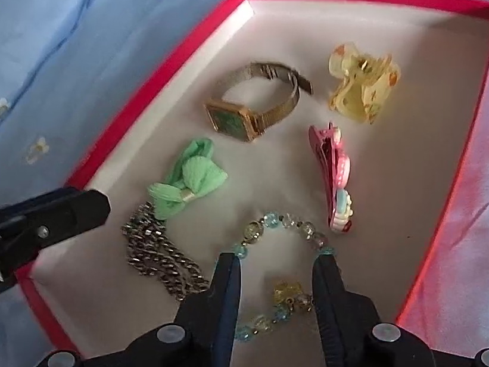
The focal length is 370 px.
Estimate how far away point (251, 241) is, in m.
0.172
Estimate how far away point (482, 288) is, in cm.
12.0
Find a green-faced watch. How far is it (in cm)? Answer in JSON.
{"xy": [233, 119], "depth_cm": 20.6}
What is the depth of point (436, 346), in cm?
11.4
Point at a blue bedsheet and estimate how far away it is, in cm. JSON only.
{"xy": [18, 6], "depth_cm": 53.3}
